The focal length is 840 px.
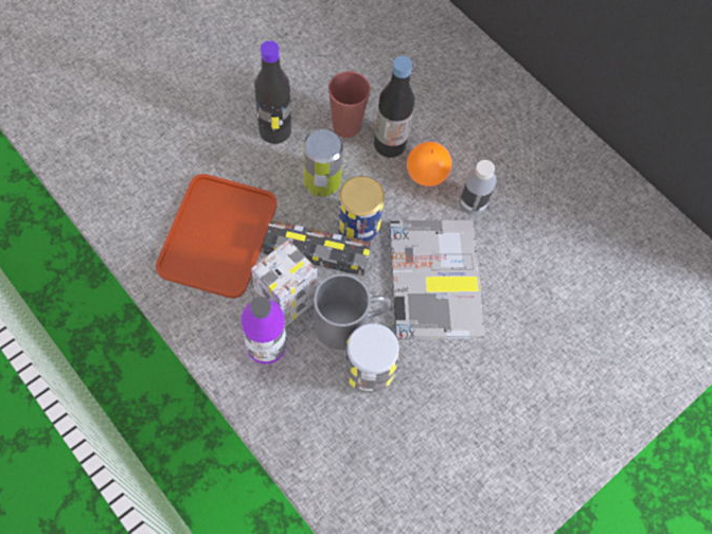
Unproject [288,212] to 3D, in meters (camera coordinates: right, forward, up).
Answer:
(-0.118, 1.464, 0.095)

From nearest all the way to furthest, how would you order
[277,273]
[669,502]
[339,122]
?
[277,273] → [339,122] → [669,502]

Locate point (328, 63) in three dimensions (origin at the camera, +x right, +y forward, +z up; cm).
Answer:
(-5.2, 160.1, 38.9)

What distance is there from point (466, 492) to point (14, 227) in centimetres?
168.0

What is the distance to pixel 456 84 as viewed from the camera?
5.231ft

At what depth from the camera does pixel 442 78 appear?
5.243 feet

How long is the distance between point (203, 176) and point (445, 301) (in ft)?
1.562

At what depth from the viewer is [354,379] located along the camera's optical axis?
4.261ft

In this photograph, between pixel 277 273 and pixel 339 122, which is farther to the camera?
pixel 339 122

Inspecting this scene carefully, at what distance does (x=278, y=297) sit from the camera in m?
1.257

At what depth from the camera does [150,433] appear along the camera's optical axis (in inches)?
86.01

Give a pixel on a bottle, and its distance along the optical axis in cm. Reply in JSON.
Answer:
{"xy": [478, 188], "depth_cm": 140.1}

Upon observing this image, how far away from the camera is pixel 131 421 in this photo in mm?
2196

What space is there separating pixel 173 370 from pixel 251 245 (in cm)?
94.0

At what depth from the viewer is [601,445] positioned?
1.322m

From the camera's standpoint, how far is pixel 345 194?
1.359 metres

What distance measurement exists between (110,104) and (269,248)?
1.412 feet

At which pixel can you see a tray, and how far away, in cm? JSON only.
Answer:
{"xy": [216, 235], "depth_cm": 143.5}

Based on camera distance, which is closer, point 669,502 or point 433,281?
point 433,281

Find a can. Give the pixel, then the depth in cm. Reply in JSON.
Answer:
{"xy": [322, 162], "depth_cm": 137.1}

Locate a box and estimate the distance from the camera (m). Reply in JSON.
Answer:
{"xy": [320, 247], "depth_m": 1.397}
